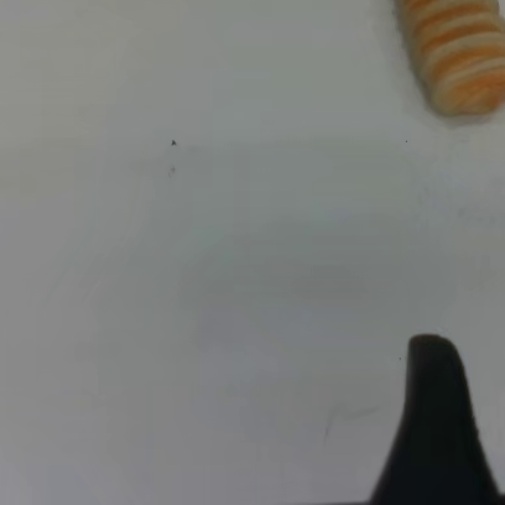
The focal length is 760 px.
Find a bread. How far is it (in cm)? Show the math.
Position in the image: (462, 47)
Endpoints: (407, 41), (497, 7)
Apparent size = sqrt((497 - 407)**2 + (41 - 7)**2) = 96 px
True size ~ 6.3 cm
Depth = focal length * true size / apparent size = 760 * 6.3 / 96 = 49.9 cm
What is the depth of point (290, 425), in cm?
41.3
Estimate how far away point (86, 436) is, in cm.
40.9
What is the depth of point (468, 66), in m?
0.48
